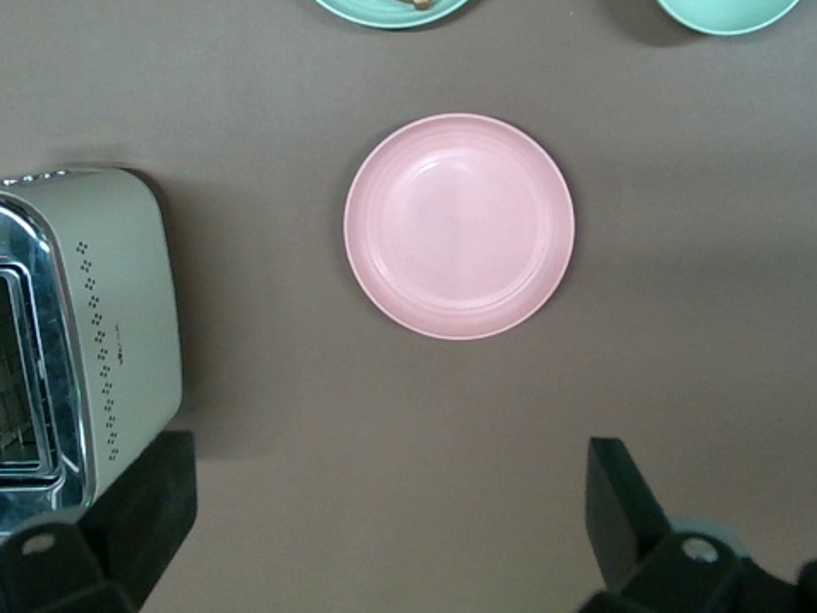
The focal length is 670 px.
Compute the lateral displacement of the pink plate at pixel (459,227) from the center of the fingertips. right by 3.2 cm
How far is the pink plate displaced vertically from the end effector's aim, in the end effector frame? up by 1.9 cm
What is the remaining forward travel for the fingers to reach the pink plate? 43.5 cm
